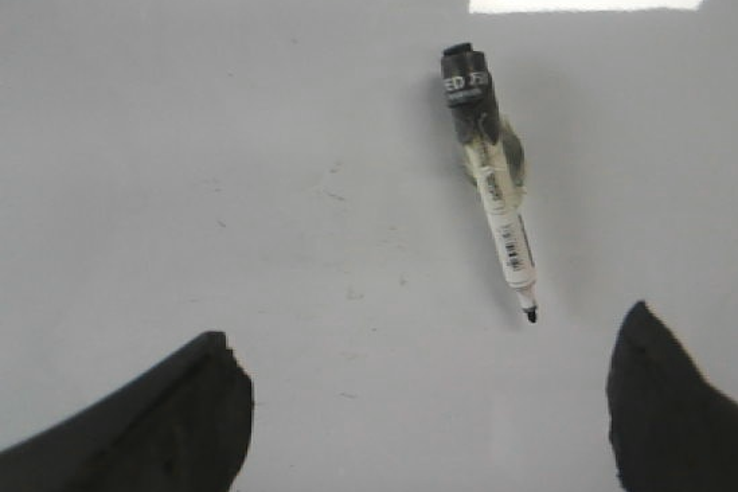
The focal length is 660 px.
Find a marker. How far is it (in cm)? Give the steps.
Pixel: (494, 166)
Edges: (456, 46), (534, 281)
Apparent size = sqrt((534 - 456)^2 + (281 - 46)^2) = 248 px
True size: about 11.2 cm
Depth = focal length * true size / apparent size = 660 * 11.2 / 248 = 29.8 cm
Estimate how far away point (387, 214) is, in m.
0.317
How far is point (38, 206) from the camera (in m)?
0.314
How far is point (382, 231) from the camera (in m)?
0.320
